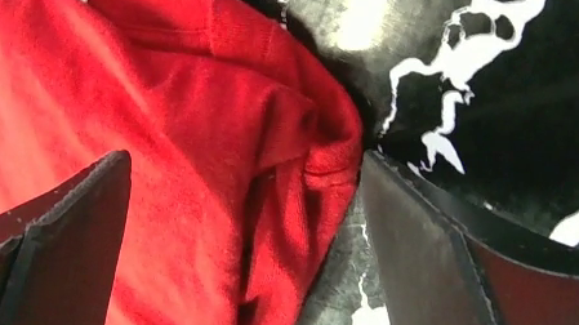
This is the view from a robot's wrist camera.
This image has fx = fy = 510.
**Question:** Report the depth value at the red shirt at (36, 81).
A. 0.19 m
B. 0.09 m
**Answer:** A

**Question:** Please report the left/right offset of the red shirt from the gripper.
A. right 0.08 m
B. left 0.08 m
**Answer:** B

